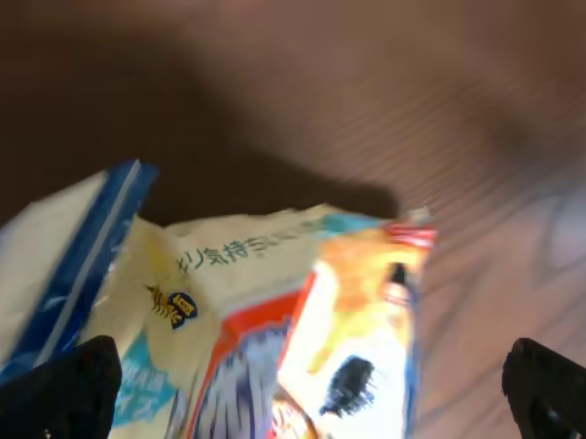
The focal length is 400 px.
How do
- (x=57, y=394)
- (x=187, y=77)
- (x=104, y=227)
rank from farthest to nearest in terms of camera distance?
(x=187, y=77) > (x=104, y=227) > (x=57, y=394)

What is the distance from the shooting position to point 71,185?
0.515 ft

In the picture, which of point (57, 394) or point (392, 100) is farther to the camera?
point (392, 100)

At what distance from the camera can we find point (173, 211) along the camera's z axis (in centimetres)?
17.0

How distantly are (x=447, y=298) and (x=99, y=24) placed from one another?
0.22 metres

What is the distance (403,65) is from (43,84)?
6.60 inches

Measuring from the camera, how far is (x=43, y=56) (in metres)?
0.15

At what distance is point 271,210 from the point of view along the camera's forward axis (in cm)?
18.6

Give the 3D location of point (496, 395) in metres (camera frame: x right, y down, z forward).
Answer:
(0.125, 0.109, 0.238)

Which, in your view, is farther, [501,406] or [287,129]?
[501,406]

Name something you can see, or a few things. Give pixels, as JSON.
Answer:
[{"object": "packet", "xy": [271, 306]}]

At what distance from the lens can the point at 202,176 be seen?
175 millimetres

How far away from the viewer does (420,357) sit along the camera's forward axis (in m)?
0.22

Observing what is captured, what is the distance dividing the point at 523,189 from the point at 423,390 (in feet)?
0.46

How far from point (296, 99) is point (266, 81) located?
0.053 ft

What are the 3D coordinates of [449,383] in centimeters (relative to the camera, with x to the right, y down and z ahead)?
(9.1, 9.5, 22.5)

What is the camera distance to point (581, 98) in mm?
264

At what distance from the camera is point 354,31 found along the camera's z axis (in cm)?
20.0
